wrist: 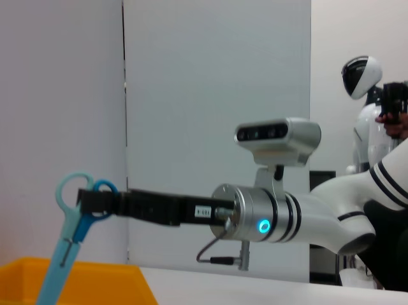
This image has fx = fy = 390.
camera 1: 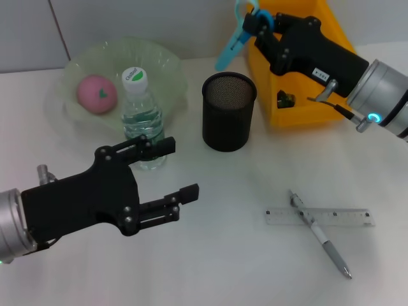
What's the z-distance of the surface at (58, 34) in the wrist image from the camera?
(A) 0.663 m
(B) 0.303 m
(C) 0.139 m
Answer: A
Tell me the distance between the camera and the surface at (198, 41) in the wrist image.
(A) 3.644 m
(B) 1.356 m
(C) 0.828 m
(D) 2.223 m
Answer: C
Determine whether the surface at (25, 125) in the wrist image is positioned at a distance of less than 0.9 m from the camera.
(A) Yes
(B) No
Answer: A
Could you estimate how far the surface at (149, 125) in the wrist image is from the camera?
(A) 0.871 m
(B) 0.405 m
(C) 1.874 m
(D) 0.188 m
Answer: A
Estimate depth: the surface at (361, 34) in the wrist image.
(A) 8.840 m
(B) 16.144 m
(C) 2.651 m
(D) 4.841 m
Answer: C
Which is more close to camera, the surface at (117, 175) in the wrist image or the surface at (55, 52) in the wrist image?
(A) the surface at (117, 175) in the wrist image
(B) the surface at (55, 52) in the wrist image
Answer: B
